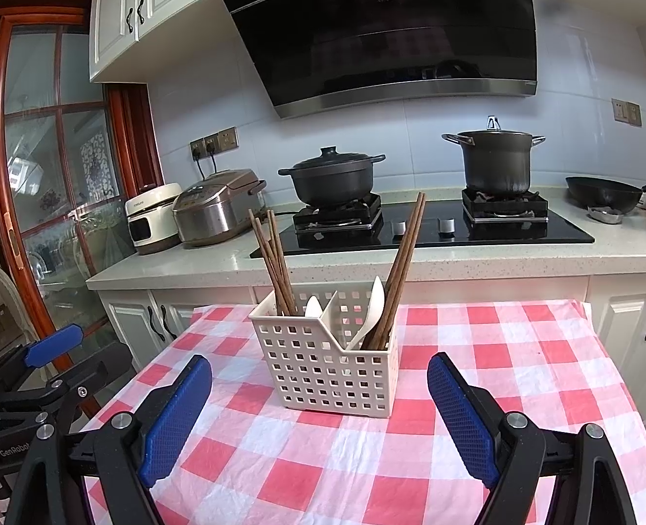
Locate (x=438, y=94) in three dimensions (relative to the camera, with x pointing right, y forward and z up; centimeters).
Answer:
(36.8, 81.1, 54.4)

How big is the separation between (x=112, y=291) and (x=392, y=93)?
3.845 ft

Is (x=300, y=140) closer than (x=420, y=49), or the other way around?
(x=420, y=49)

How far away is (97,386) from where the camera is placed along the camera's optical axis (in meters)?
0.112

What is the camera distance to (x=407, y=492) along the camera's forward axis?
21.9cm

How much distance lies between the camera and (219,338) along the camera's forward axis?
565 millimetres

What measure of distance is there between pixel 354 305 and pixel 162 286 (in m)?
0.614

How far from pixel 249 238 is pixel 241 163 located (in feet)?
1.473

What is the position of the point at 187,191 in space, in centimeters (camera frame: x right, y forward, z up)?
(-45.3, 92.6, 24.3)

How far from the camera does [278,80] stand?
86.5 centimetres

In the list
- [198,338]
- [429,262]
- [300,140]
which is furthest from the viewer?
[300,140]

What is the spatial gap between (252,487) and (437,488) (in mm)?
192

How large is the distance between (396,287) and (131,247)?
5.057 feet

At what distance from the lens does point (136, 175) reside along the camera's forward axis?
1.269 meters

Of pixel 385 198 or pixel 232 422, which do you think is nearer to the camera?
pixel 232 422

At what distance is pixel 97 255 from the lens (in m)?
1.269

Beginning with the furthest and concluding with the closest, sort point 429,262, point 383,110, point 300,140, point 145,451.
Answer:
point 300,140, point 383,110, point 429,262, point 145,451

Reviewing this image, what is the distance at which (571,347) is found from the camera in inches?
13.10

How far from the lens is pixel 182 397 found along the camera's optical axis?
87 millimetres

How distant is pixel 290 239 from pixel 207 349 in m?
0.359

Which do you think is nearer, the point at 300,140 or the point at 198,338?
the point at 198,338

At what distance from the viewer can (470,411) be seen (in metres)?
0.077

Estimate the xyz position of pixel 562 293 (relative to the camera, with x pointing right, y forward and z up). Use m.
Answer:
(0.467, 0.450, -0.053)
